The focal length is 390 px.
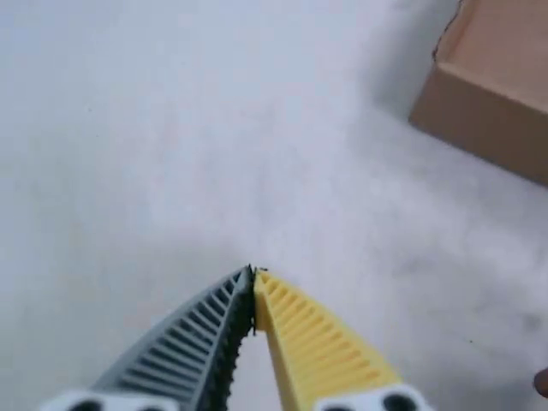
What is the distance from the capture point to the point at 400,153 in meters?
0.181

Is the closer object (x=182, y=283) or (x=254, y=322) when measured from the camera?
(x=254, y=322)

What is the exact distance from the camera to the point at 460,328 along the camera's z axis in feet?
0.501

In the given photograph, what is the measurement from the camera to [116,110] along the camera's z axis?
0.193m

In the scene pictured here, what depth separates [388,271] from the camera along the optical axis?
161 millimetres

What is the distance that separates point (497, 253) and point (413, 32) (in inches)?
4.82

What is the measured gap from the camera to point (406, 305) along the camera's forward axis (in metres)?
0.156

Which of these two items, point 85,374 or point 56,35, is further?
point 56,35

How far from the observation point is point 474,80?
0.144 m

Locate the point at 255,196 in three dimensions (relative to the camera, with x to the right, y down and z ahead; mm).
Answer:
(-9, -5, 175)

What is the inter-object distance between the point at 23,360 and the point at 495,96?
207mm

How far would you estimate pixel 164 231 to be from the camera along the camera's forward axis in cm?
17.0

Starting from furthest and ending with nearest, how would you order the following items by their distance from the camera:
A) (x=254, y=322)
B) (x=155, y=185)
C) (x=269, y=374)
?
(x=155, y=185) > (x=269, y=374) > (x=254, y=322)

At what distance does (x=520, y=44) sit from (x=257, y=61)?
136 millimetres

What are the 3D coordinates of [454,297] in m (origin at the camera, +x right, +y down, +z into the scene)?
(0.073, 0.037, 0.157)

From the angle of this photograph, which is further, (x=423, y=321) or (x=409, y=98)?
(x=409, y=98)

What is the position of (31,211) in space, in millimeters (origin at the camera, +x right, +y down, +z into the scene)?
(-109, 2, 174)

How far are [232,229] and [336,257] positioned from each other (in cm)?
4.6

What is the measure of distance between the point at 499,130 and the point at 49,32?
0.231 meters

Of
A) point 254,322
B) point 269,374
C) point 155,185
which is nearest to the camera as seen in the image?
point 254,322

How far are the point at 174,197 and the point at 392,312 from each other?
0.347 feet

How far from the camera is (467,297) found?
157mm

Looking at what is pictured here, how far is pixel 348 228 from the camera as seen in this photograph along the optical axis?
168 millimetres
